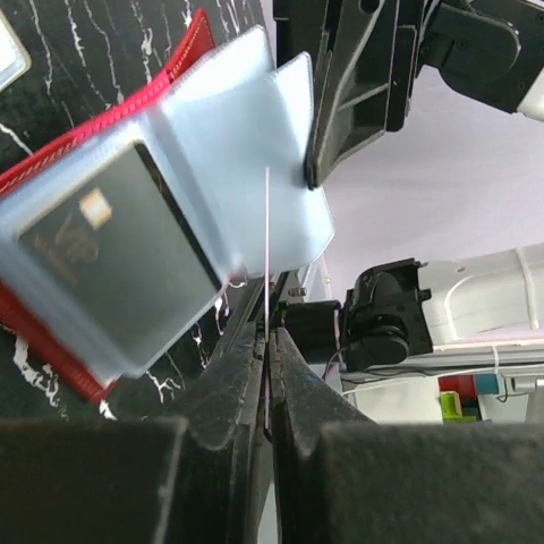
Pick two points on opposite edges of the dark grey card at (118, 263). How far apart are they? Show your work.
True span ≈ 5.3 cm
Edges: (76, 303), (178, 208)
Span in pixels = √((178 − 76)² + (303 − 208)²) = 139 px
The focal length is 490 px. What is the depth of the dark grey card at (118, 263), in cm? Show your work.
Depth = focal length × true span ÷ span in pixels = 490 × 5.3 ÷ 139 = 18.7 cm
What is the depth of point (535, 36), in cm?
27.8
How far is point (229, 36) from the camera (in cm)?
45.6
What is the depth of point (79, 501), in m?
0.031
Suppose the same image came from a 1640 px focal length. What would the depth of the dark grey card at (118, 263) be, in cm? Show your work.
Depth = focal length × true span ÷ span in pixels = 1640 × 5.3 ÷ 139 = 62.5 cm
